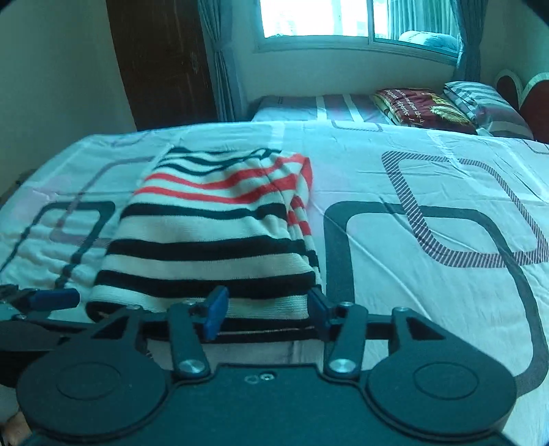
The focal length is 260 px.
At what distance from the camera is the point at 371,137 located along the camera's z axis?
1.468ft

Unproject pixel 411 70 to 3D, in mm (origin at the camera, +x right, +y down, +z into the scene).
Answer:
(1061, -1221, 1402)

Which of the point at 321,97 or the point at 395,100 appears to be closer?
the point at 395,100

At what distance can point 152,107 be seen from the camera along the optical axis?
6.202 ft

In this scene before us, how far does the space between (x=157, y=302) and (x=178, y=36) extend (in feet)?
6.906

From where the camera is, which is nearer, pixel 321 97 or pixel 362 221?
pixel 362 221

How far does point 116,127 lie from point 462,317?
2.462 m

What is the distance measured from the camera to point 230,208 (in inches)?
9.41

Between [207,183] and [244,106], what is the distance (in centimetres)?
172.3

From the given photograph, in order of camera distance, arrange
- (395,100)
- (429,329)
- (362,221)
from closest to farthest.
(429,329), (362,221), (395,100)

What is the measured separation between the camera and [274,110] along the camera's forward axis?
4.831 ft

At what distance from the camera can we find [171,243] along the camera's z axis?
8.25 inches

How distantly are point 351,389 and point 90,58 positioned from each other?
2365 mm

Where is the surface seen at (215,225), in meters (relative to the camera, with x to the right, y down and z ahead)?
(-0.046, -0.007, 0.217)

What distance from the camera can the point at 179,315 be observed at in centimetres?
8.7

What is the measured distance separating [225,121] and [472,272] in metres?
1.936

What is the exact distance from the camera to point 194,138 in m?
0.517

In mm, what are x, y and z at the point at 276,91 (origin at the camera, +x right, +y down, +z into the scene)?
(49, -1065, 1710)

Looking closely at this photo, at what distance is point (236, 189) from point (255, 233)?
0.078 m

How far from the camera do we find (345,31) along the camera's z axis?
1438 millimetres

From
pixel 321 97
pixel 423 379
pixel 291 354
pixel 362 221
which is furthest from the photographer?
pixel 321 97

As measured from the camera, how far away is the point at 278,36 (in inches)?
56.55

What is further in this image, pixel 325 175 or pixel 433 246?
pixel 325 175
